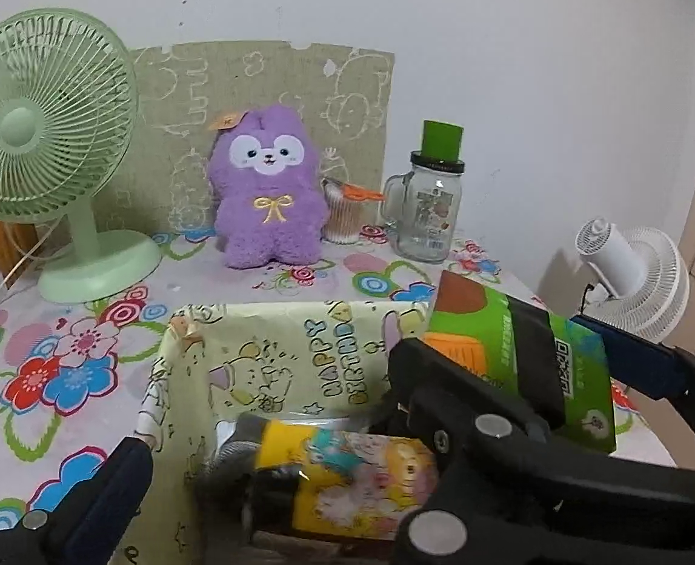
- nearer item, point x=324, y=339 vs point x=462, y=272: point x=324, y=339
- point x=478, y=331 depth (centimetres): 10.9
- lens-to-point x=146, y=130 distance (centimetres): 43.8
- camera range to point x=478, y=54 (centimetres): 50.6
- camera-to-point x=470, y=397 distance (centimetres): 7.4
